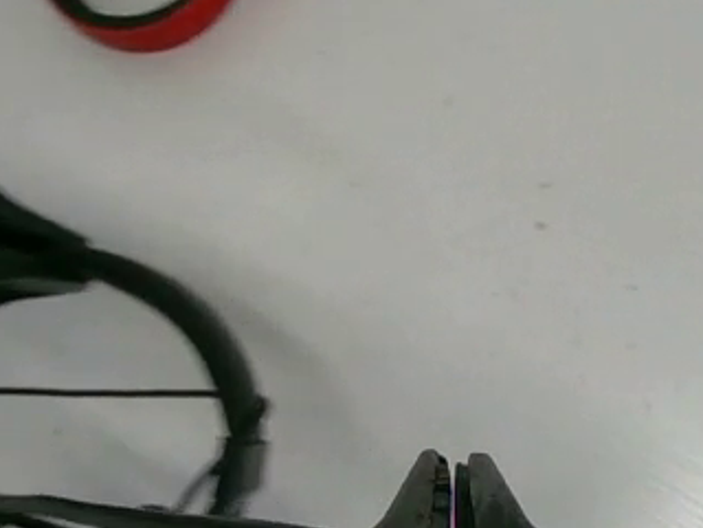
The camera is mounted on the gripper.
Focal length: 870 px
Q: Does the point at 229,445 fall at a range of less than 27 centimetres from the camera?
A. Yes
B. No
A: B
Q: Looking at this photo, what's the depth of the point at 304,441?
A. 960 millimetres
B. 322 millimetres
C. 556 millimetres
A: C
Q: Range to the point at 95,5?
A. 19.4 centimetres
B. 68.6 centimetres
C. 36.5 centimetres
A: B
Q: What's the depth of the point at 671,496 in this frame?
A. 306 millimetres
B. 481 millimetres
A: B
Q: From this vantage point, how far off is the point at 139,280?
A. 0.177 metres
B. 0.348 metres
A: B
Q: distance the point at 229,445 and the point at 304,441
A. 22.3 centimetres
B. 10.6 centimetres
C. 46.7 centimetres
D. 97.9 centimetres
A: A
